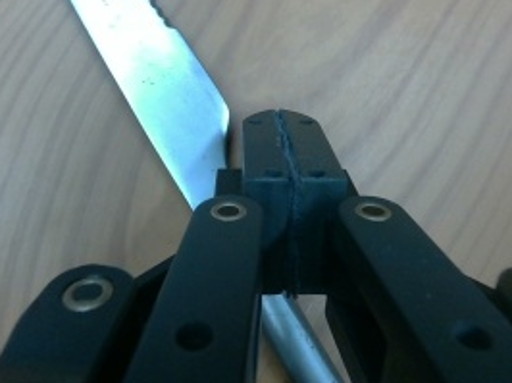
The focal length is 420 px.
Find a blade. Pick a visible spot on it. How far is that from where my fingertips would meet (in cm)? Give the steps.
Where the fingertips would meet: pixel (285, 171), depth ≈ 11.2 cm
Blade: pixel (178, 106), depth ≈ 10.9 cm
Forward = object depth − fingertip depth = 10.9 − 11.2 = -0.3 cm
Right of the fingertips ≈ -2.8 cm
Down from the fingertips ≈ -1.7 cm
Total distance = √(forward² + right² + down²) = √((-0.3)² + (-2.8)² + (-1.7)²) = 3.3 cm
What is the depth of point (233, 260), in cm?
6.2
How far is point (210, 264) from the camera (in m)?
0.062
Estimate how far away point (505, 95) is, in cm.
12.0
